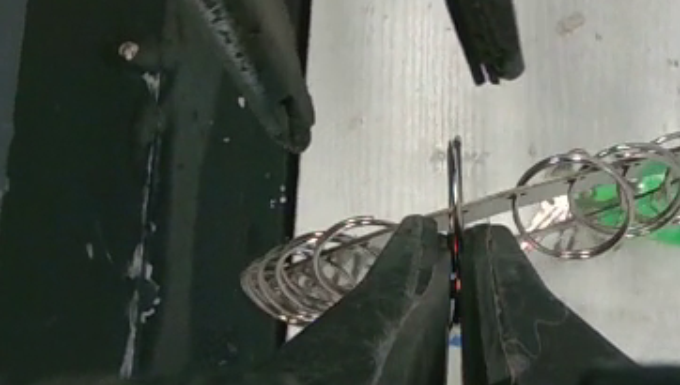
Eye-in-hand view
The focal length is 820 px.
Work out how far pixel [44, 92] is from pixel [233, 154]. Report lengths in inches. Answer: 4 inches
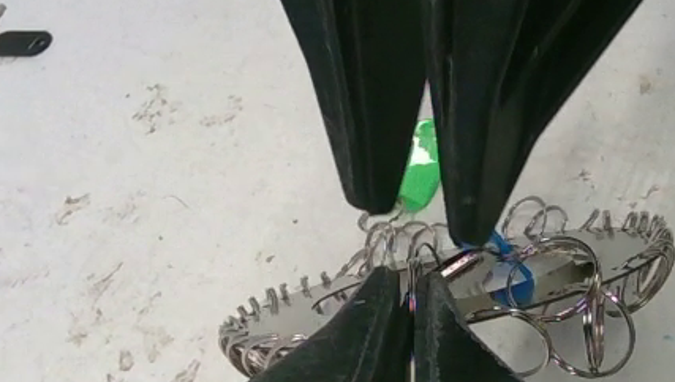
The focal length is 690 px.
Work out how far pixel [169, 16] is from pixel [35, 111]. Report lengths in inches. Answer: 4 inches
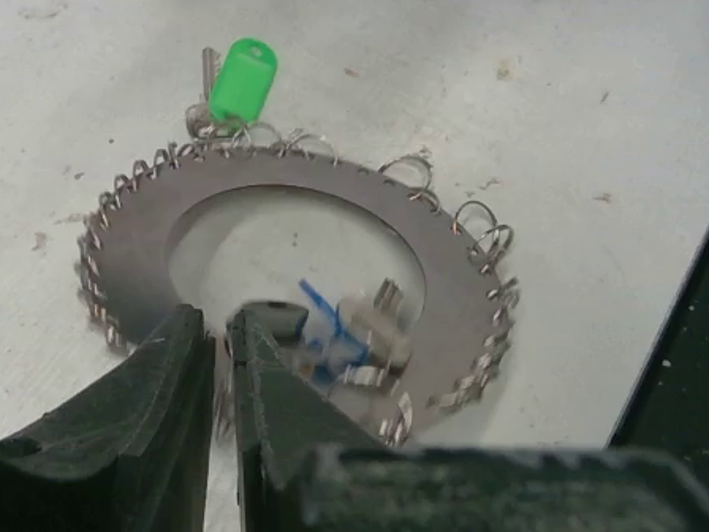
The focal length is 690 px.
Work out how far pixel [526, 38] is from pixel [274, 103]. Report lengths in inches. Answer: 5 inches
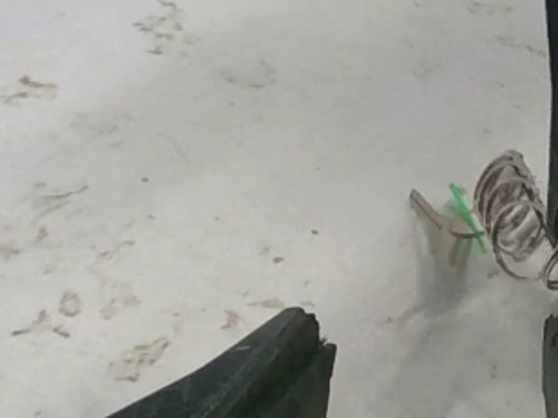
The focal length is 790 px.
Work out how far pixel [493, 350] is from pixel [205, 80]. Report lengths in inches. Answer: 7 inches
